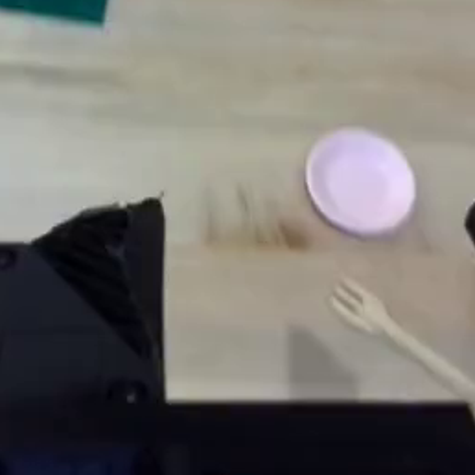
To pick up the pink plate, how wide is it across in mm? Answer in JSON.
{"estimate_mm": 80}

